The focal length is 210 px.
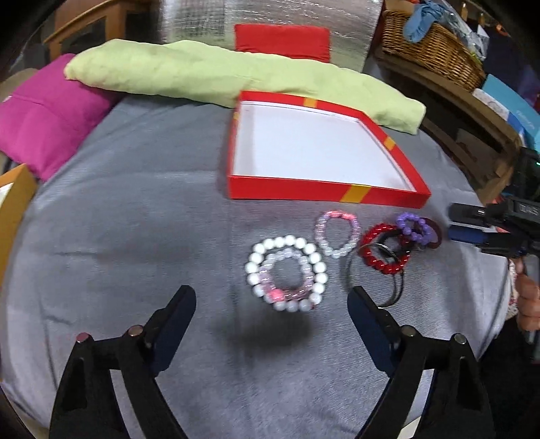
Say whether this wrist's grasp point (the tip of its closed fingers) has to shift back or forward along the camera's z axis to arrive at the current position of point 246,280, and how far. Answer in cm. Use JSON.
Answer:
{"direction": "forward", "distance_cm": 2.8}

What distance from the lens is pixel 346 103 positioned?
37.9 centimetres

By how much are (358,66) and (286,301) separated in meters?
1.118

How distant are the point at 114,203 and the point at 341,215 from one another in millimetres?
254

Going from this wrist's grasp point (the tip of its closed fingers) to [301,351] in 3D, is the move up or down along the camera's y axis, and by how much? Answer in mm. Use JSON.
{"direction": "down", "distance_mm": 53}

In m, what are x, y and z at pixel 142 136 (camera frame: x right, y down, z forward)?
(-0.204, -0.153, 0.261)

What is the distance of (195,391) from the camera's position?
0.348 ft

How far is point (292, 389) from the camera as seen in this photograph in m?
0.116

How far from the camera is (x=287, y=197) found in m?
0.215

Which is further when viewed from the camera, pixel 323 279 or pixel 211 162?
pixel 211 162

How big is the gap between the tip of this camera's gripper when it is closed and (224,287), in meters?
0.042

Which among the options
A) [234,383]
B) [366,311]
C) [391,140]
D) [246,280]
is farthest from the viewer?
[391,140]

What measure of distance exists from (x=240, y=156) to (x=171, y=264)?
158 mm

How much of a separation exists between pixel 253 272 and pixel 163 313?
0.288 ft

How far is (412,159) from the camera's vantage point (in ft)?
1.146

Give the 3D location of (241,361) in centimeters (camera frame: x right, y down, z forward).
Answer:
(-2.0, 9.1, 12.3)

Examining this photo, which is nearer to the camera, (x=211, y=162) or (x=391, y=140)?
(x=211, y=162)

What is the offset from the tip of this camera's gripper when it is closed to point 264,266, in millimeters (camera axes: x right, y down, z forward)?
(-4, -7, 35)

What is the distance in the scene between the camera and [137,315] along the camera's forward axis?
0.128 metres

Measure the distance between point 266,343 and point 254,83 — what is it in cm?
41.2

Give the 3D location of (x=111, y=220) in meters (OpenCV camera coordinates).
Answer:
(-0.168, -0.012, 0.173)

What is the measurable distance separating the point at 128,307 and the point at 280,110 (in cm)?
38.8

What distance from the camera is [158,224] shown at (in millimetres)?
179

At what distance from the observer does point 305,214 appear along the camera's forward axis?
20.8 cm

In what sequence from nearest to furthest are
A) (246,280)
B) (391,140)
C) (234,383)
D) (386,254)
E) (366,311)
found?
(366,311)
(234,383)
(246,280)
(386,254)
(391,140)

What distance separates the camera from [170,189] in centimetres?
20.6

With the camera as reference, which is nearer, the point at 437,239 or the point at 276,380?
the point at 276,380
